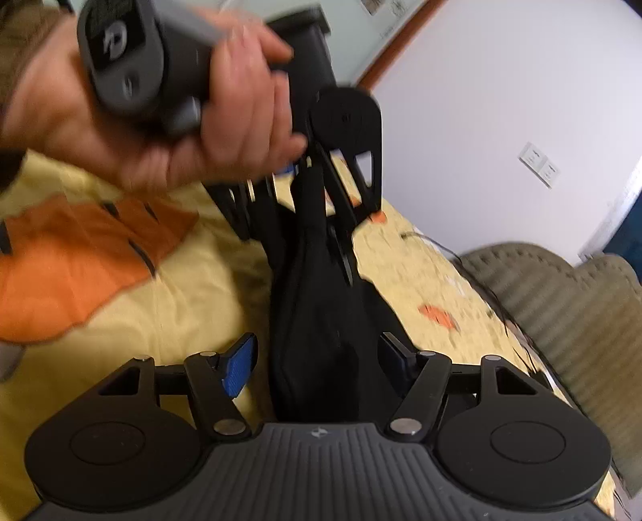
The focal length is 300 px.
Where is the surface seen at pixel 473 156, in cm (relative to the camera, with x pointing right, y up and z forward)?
(60.7, 44.4, 101.8)

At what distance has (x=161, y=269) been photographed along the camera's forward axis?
0.565ft

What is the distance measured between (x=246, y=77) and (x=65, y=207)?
0.15m

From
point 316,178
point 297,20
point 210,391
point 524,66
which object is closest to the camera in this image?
point 210,391

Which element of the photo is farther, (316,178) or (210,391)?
(316,178)

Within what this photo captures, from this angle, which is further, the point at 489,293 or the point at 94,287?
the point at 489,293

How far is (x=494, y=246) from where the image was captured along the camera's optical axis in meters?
1.01

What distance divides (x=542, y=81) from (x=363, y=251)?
1.20 meters

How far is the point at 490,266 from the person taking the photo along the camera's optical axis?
102.0cm

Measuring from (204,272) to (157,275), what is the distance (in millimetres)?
36

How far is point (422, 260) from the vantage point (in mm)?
599

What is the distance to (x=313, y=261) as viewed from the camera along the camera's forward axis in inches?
7.36

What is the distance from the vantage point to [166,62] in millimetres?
65

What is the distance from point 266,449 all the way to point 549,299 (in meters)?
1.25

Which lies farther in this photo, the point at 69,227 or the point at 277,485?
the point at 69,227

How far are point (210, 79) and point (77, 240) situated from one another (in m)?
0.13

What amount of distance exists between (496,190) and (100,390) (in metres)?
1.25

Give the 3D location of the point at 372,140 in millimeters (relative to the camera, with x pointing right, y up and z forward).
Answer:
(32, 77, 167)

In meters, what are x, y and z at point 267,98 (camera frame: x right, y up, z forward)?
(-0.020, 0.064, 0.099)

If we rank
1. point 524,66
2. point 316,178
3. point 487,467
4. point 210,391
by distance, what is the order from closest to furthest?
point 487,467
point 210,391
point 316,178
point 524,66

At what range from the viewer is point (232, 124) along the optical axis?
0.09 meters

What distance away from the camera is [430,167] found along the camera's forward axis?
43.61 inches

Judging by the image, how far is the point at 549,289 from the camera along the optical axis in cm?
90.8
